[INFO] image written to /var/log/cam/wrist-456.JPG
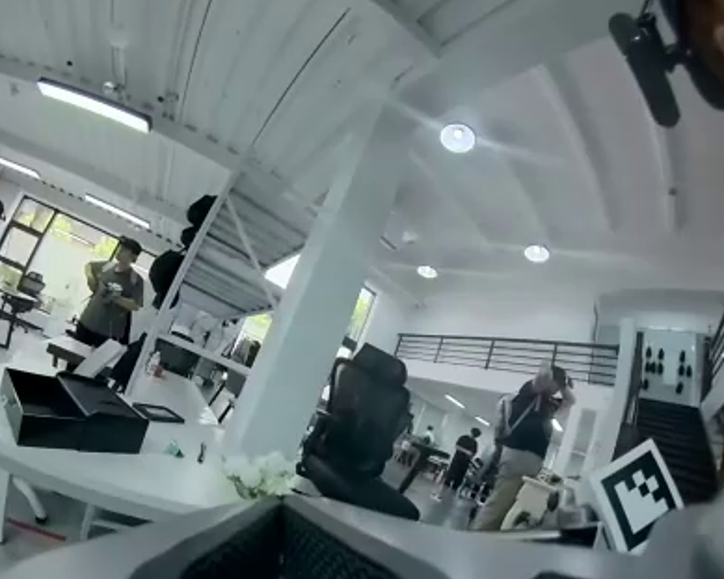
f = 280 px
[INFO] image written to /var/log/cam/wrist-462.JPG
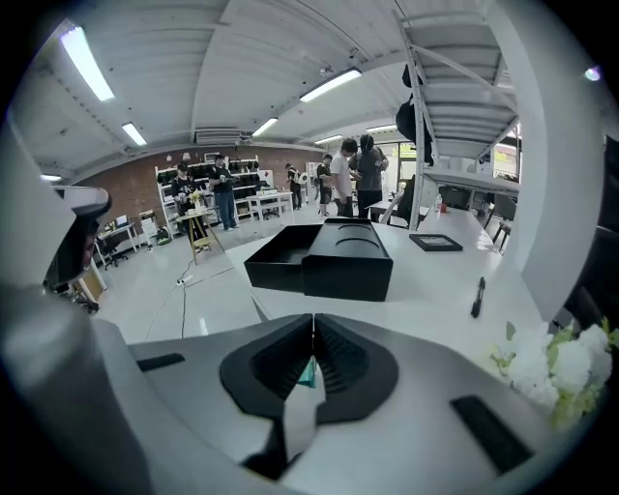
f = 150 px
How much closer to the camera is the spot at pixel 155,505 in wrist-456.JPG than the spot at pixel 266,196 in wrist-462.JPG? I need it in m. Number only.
2.21
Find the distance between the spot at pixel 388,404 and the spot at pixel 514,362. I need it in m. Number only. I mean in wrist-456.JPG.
5.44
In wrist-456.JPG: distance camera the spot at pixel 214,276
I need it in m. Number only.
1.47
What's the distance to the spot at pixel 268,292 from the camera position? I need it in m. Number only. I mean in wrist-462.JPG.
0.26
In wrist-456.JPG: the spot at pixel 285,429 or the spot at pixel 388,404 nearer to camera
spot at pixel 285,429
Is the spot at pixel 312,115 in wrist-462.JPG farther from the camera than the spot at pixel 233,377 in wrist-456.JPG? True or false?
true
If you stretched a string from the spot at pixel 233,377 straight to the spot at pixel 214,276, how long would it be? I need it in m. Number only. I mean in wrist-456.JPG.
0.88
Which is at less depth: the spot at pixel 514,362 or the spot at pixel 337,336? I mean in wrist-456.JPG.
spot at pixel 337,336
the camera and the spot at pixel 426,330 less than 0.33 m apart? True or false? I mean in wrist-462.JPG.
true
